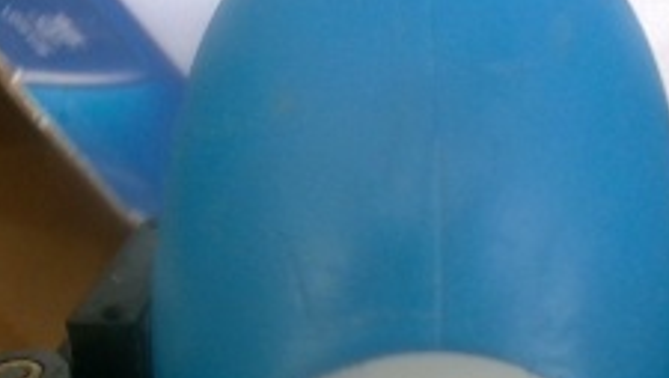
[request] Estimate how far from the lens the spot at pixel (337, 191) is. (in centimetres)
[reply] 6.8
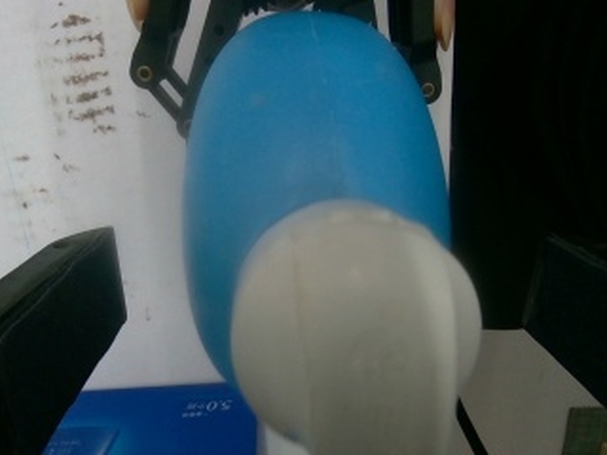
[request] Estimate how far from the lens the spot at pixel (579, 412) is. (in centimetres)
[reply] 118.2
